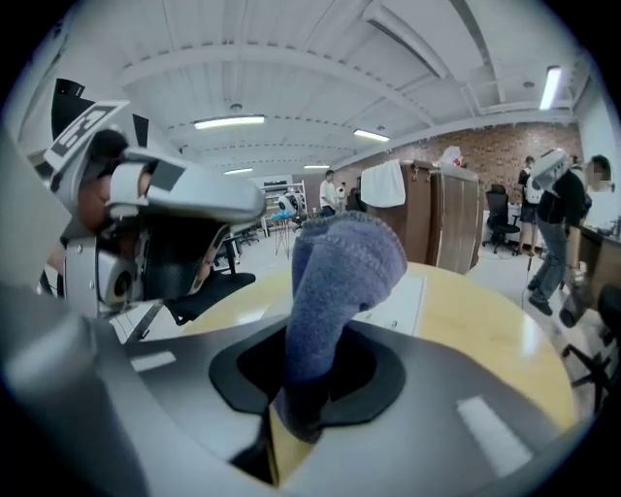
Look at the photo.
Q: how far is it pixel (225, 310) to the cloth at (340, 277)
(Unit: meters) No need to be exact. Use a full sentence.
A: The distance of pixel (225, 310) from the cloth at (340, 277) is about 0.29 meters.
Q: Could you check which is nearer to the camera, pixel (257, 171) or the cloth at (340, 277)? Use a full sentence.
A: When pixel (257, 171) and the cloth at (340, 277) are compared by distance to the camera, the closer is the cloth at (340, 277).
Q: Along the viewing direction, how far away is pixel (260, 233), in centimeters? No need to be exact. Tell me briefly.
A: Pixel (260, 233) sits 506 centimeters from the camera.
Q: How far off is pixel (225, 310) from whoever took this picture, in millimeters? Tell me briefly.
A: Pixel (225, 310) appears at a camera distance of 250 millimeters.
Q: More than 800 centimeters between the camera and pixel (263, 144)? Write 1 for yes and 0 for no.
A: 0
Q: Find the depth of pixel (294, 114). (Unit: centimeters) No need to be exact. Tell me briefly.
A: Looking through the camera, pixel (294, 114) is about 243 centimeters away.
